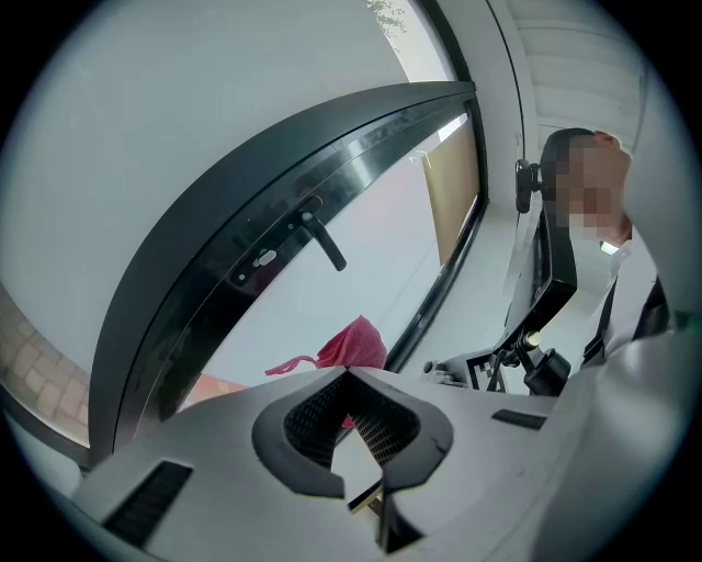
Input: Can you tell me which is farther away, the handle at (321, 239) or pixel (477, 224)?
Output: Farther: pixel (477, 224)
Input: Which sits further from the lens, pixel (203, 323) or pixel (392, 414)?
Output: Pixel (203, 323) is further away.
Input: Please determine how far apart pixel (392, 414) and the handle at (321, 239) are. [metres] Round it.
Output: ~0.26 m
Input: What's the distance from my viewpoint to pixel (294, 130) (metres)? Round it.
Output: I'd say 0.19 m.
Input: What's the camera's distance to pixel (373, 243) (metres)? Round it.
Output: Roughly 0.44 m from the viewpoint.
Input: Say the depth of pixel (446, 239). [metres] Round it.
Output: 0.76 m.
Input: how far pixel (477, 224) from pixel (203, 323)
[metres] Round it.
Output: 1.47 m
